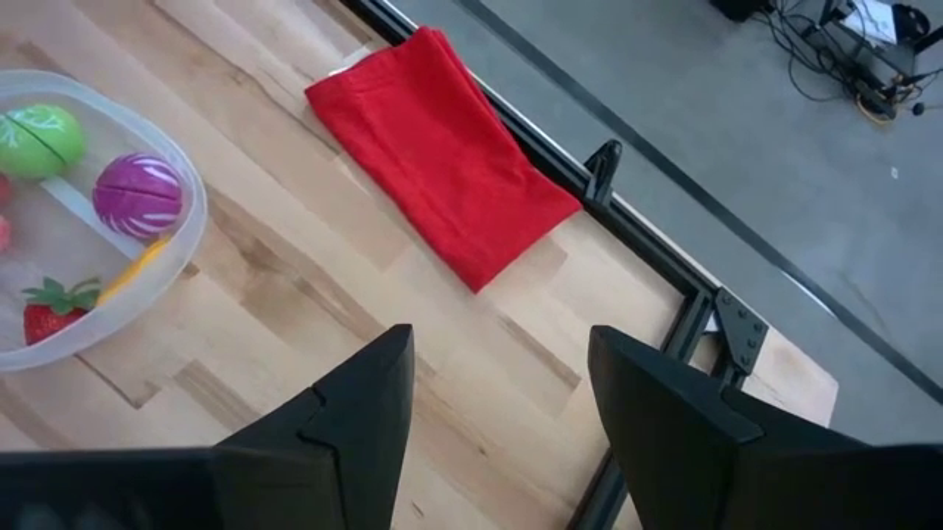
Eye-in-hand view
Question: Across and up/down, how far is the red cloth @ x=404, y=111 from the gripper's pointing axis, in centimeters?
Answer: left by 6.8 cm, up by 3.3 cm

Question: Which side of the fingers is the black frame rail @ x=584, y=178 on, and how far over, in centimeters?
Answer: right by 9.6 cm

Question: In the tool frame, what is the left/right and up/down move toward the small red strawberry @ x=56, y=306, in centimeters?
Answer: left by 25.1 cm, down by 6.5 cm

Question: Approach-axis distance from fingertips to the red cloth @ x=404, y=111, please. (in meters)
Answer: approximately 0.347 m

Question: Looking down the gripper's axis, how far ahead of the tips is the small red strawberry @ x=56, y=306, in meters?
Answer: approximately 0.154 m

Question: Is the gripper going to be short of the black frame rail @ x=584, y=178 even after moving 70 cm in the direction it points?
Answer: no

